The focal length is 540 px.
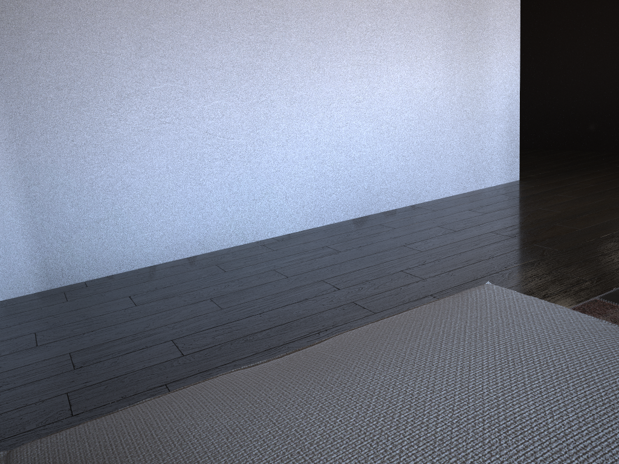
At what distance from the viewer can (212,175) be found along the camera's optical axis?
2942mm

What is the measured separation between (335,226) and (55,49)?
1.77 meters

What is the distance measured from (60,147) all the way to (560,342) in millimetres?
2389

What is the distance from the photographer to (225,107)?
9.54ft

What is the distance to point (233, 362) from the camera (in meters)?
1.72

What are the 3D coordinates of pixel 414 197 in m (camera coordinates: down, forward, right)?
(-0.26, 3.68, 0.72)

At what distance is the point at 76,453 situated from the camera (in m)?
0.74

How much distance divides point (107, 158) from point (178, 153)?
0.35 metres

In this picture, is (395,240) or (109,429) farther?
(395,240)

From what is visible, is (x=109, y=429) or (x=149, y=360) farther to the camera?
(x=149, y=360)

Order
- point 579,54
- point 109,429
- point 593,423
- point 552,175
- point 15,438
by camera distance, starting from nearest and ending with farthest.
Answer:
point 593,423, point 109,429, point 15,438, point 552,175, point 579,54

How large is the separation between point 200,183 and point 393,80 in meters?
1.42

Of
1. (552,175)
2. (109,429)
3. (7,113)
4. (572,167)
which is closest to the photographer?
(109,429)

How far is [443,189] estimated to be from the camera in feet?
12.5

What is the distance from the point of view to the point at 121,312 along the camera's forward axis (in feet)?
7.36

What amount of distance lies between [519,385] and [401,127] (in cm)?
296

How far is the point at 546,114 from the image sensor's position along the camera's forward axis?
5550mm

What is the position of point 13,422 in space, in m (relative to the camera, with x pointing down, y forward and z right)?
(0.52, 1.51, -0.83)

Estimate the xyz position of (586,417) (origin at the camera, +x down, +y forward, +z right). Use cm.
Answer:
(22, 65, 33)

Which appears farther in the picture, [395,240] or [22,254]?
[395,240]

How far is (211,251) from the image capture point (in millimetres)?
3017

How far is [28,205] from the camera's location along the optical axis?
2525 mm

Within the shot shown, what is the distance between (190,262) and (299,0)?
1580 mm
